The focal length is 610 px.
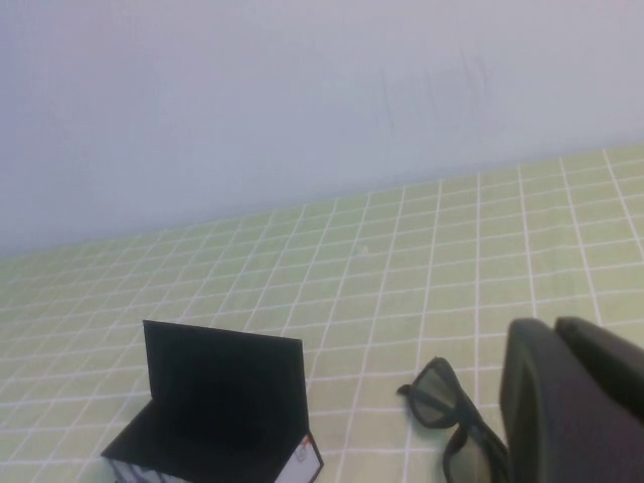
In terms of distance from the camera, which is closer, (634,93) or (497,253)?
(497,253)

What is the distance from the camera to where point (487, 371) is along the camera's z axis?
1.562 ft

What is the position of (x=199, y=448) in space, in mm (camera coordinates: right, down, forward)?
(-89, 144, 456)

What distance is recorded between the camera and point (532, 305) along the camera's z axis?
0.525 metres

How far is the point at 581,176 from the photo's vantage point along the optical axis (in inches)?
27.09

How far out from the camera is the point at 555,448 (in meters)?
0.069

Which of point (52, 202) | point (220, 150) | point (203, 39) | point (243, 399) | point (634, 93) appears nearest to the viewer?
point (243, 399)

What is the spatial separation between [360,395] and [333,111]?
41.5 centimetres

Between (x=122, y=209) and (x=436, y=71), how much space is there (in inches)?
21.04

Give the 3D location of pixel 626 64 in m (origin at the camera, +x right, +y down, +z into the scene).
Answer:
(0.333, -0.206, 0.668)

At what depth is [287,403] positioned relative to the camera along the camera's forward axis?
1.433 ft

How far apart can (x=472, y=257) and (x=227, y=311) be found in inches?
10.77

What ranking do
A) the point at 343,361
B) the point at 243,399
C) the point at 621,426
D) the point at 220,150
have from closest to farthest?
the point at 621,426 → the point at 243,399 → the point at 343,361 → the point at 220,150

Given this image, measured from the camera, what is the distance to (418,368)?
1.656 feet

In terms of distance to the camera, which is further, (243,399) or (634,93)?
(634,93)

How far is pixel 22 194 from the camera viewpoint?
3.284ft

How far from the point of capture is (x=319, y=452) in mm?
449

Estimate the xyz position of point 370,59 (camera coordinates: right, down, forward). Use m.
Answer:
(0.061, -0.233, 0.734)

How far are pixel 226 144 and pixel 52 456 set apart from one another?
45.9 cm

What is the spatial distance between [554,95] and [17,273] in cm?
85.9

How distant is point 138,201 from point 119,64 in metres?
0.219

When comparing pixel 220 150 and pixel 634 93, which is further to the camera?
pixel 220 150

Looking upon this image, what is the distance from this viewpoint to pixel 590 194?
25.52 inches
